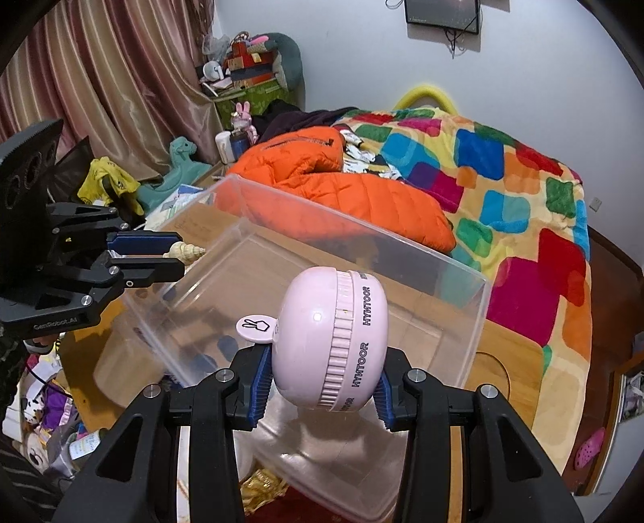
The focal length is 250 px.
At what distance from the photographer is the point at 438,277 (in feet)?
0.55

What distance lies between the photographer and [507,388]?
156mm

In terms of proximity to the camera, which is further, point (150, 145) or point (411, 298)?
point (150, 145)

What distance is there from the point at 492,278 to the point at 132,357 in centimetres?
53.0

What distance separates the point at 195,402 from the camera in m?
0.06

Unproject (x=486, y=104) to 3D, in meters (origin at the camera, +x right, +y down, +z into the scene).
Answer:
(0.975, -0.936, 0.944)

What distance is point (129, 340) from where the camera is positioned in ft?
0.46

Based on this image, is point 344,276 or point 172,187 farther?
point 172,187

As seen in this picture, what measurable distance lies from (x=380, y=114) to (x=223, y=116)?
1292 millimetres

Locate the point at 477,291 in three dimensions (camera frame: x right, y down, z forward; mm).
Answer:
(112, 17, 148)

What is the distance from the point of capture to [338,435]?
0.496 ft

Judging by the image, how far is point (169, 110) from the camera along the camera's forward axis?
1319 mm

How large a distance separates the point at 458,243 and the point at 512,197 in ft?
0.73

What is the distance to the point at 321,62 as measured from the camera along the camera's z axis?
4.171 ft

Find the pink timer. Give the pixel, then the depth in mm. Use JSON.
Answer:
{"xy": [334, 338], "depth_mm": 78}

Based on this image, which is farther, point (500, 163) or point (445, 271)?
point (500, 163)

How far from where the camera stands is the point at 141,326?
13.5 cm

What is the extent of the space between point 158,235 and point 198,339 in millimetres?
107
